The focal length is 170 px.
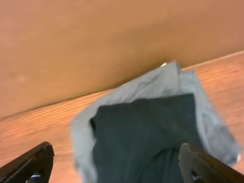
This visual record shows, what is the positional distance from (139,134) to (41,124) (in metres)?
0.320

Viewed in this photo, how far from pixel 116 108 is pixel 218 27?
0.291 meters

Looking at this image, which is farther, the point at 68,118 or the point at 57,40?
the point at 68,118

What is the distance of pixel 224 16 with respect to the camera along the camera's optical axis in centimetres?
34.8

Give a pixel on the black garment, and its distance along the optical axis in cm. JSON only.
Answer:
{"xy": [148, 137], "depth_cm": 28.5}

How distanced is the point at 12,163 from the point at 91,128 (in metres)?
0.268

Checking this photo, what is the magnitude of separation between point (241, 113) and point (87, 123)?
13.45 inches

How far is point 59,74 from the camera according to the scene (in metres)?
0.400

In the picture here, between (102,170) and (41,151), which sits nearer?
(41,151)

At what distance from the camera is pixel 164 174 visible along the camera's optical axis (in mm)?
255

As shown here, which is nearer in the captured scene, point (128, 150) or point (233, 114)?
point (128, 150)

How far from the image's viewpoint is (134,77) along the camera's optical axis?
0.471 metres

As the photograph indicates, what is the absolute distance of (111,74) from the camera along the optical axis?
44.5cm

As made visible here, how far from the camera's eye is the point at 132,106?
318 mm

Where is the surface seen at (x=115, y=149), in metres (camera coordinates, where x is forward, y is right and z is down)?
(0.287, -0.012, 0.101)

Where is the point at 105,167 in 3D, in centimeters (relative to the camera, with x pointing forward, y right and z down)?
(27.6, -2.8, 12.9)

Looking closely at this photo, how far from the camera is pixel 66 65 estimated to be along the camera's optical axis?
14.90 inches

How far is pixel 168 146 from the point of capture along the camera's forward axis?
27.9 centimetres

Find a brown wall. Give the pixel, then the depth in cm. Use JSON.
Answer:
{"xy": [82, 41], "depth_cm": 32.8}
